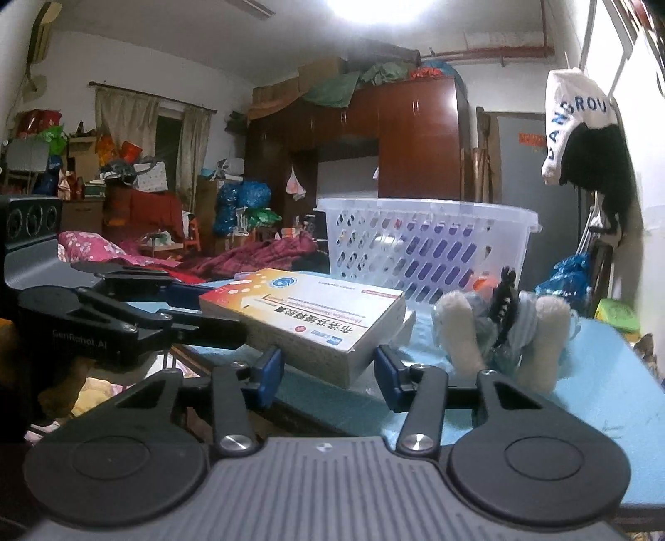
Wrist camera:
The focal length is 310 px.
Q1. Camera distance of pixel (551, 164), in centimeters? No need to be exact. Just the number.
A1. 98

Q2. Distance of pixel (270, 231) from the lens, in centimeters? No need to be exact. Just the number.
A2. 338

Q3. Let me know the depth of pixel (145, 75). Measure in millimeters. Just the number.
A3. 2770

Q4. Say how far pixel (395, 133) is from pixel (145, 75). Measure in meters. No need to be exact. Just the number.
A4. 3.16

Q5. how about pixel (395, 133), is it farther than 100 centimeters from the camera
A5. Yes

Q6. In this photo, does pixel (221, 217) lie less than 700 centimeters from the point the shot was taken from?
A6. Yes

